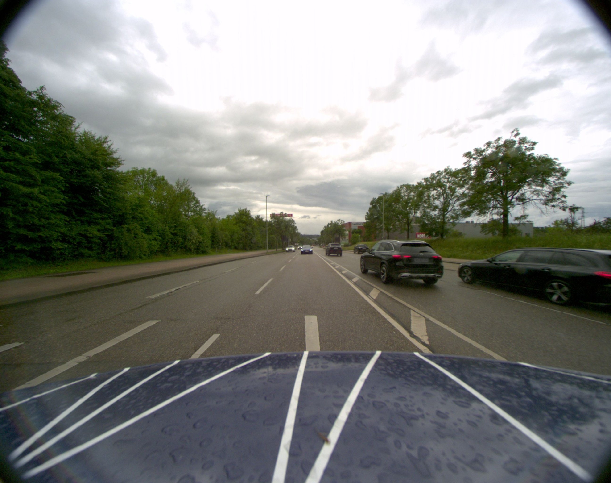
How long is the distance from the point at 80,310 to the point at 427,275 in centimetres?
940

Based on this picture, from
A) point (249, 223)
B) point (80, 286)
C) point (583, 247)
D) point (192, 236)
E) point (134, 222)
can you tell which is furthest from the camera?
point (249, 223)

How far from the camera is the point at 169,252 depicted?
2284 centimetres

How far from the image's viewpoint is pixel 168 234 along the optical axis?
21.8m

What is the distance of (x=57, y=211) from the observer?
38.8 ft

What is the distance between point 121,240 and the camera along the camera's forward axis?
16.8 m

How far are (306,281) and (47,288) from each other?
32.5 ft

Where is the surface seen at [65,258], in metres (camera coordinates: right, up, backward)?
(-15.78, -0.95, -14.04)

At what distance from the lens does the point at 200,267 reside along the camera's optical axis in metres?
15.5

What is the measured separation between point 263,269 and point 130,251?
39.2ft

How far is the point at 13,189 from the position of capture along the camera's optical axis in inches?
392

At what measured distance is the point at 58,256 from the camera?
1336 centimetres

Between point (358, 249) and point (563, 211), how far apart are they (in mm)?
23534

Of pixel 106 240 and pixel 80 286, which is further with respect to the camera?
pixel 106 240

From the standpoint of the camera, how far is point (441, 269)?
5.82 meters

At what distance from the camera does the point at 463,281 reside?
564 centimetres

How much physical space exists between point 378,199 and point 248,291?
4667cm

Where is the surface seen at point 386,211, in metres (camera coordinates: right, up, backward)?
(16.29, 6.61, -43.82)

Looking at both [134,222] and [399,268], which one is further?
[134,222]

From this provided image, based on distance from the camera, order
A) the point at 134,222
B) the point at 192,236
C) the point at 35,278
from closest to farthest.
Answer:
the point at 35,278 < the point at 134,222 < the point at 192,236

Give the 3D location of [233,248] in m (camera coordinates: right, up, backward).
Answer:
(-14.14, -0.89, -41.50)

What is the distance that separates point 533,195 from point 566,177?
2433 mm

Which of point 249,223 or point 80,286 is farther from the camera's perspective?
point 249,223
